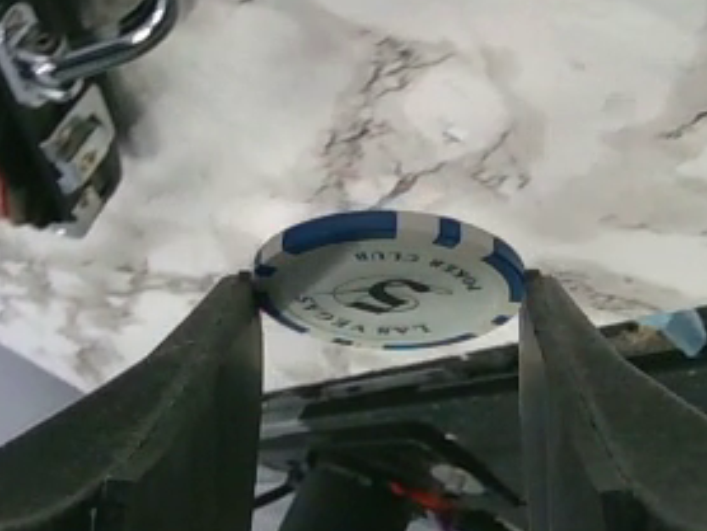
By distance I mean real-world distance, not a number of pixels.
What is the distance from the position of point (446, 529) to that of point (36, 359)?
11.57 inches

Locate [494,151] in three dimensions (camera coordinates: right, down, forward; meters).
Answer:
(0.036, -0.029, 0.252)

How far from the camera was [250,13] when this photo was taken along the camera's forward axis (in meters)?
0.247

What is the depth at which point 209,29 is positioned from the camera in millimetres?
261

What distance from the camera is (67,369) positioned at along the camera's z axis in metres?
0.681

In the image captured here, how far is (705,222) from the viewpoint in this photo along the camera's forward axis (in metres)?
0.240

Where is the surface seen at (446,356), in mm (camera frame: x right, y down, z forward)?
(36, 34, 387)

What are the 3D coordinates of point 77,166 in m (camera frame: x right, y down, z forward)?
(-0.078, -0.029, 0.291)

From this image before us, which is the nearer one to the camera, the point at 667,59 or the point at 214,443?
the point at 214,443

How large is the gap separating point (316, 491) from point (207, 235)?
205mm

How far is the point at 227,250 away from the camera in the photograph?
1.264ft

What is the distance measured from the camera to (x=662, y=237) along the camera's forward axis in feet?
0.830

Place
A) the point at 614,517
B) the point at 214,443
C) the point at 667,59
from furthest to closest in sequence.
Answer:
the point at 667,59
the point at 214,443
the point at 614,517

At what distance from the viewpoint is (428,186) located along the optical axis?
0.925 ft

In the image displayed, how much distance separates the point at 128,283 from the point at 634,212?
281 millimetres

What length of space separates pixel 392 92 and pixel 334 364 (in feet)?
0.710

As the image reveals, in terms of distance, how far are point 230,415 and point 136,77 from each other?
20.6cm

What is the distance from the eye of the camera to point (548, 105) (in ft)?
0.743

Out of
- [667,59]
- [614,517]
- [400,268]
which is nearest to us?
[614,517]

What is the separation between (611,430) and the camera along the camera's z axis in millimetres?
87

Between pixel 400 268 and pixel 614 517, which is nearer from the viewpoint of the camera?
pixel 614 517

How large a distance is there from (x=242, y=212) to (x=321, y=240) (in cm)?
21.9
